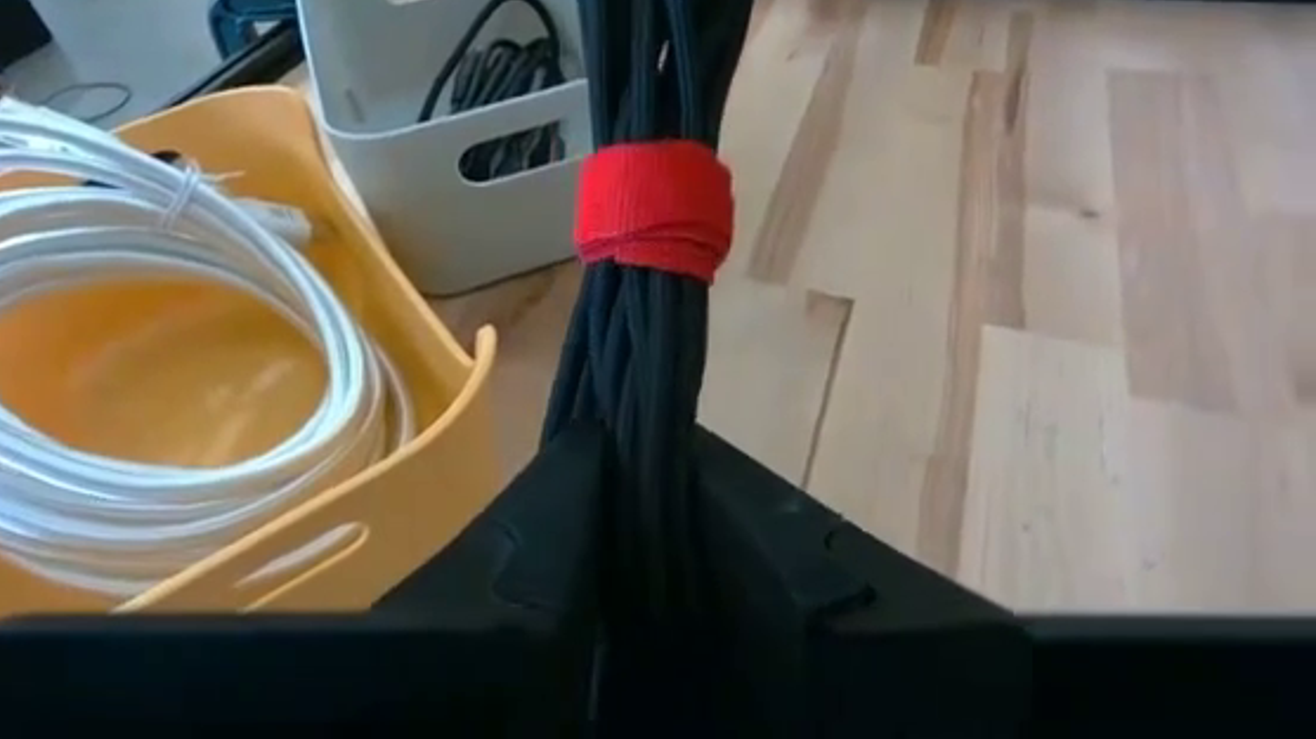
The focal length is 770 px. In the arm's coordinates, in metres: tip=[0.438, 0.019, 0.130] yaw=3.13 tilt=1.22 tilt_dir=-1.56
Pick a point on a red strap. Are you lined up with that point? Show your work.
Red strap: at (658, 206)
Spot straight below the gripper: (637, 454)
Offset right in the picture ~ 0.003 m
Offset up in the picture ~ 0.007 m
Picture right, in the arm's axes = (cos(yaw), sin(yaw)) = (cos(3.13), sin(3.13)) = (-1.000, 0.012)
Picture up, in the arm's axes = (-sin(yaw), cos(yaw)) = (-0.012, -1.000)
Move = offset right * picture right + offset up * picture up = 0.003 * (-1.000, 0.012) + 0.007 * (-0.012, -1.000) = (-0.003, -0.007) m
New position = tip + move = (0.438, 0.019) + (-0.003, -0.007) = (0.435, 0.012) m
Distance to move = sqrt((-0.003)**2 + (-0.007)**2) = 0.008 m
Lined up (within 0.02 m)? 0.008 < 0.02, so yes
